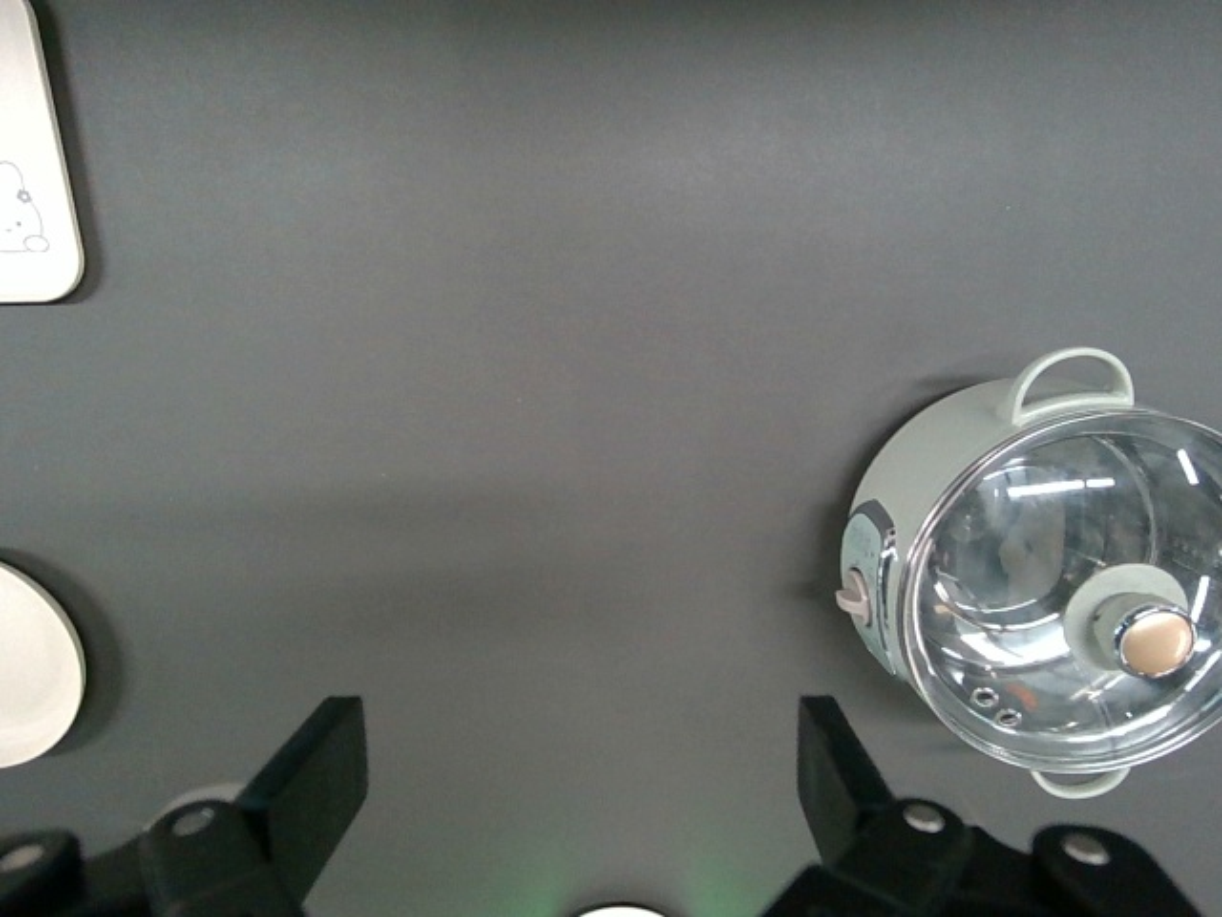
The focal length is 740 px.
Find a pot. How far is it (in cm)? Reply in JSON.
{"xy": [1033, 545], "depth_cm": 53.5}
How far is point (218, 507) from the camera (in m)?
0.589
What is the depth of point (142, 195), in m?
0.532
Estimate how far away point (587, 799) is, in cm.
64.6
